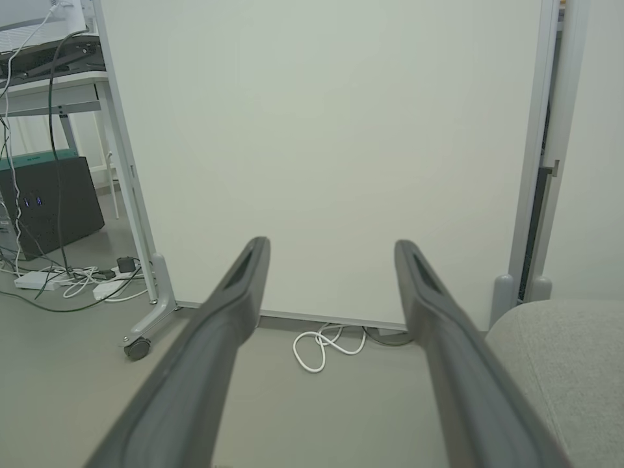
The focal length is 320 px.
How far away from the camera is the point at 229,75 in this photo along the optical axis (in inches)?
28.85

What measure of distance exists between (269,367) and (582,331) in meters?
0.70

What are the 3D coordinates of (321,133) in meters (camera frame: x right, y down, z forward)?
(0.021, -0.225, 0.714)

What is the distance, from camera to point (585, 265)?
2.080 ft

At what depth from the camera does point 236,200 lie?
845 mm

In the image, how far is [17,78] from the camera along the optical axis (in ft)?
3.52

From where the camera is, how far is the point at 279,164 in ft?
2.53

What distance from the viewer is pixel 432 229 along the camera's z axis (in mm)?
713

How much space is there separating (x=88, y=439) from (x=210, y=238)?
20.37 inches

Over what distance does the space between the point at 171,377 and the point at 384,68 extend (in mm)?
692

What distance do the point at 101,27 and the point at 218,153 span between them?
41.9cm

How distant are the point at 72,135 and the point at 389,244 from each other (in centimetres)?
232.5

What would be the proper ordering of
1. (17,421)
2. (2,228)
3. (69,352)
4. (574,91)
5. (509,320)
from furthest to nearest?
(2,228), (69,352), (17,421), (574,91), (509,320)

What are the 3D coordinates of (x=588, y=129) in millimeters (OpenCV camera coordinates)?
(519, -198, 547)

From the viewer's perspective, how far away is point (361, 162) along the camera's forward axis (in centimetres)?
71.0

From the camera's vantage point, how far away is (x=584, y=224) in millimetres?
607

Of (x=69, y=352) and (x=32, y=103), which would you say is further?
(x=32, y=103)

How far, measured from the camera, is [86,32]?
977 mm

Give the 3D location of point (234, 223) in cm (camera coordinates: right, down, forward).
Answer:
(-20.6, -2.7, 87.2)

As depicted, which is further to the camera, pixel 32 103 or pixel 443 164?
pixel 32 103

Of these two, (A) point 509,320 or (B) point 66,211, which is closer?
(A) point 509,320

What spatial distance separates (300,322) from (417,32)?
818 millimetres

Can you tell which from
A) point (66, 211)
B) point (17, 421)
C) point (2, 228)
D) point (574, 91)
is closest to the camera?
point (574, 91)
